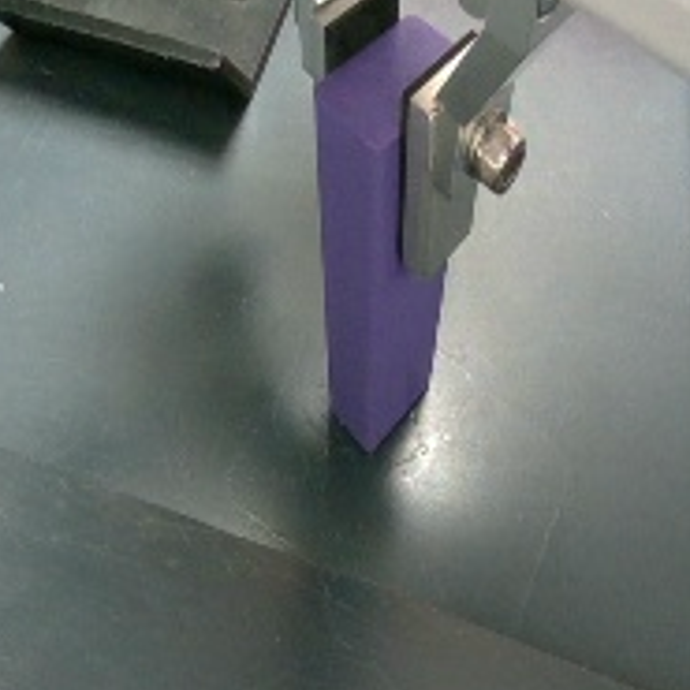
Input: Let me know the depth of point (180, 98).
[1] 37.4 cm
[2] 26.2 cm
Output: [2] 26.2 cm
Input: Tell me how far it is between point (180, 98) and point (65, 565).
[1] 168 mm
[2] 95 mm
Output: [1] 168 mm
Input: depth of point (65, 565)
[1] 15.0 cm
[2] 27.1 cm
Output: [1] 15.0 cm
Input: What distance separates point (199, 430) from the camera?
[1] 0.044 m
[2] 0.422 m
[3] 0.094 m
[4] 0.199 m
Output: [4] 0.199 m
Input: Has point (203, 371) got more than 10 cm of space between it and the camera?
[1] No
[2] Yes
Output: [2] Yes
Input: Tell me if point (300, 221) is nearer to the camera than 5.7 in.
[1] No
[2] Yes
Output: [1] No
